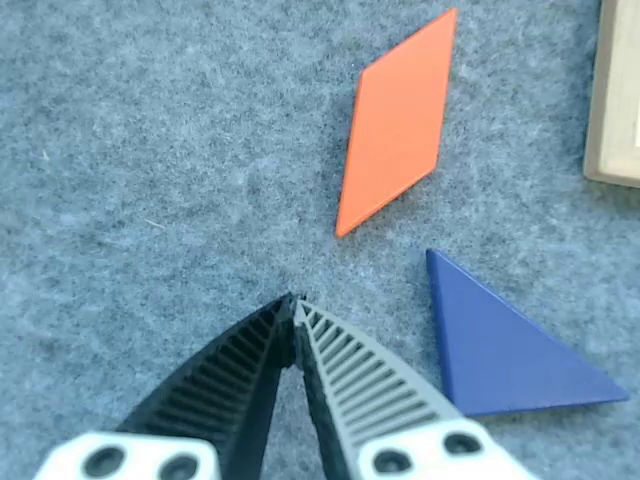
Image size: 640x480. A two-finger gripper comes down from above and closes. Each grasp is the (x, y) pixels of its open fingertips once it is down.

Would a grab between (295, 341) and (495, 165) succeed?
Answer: No

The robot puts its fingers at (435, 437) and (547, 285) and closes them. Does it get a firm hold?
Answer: Yes

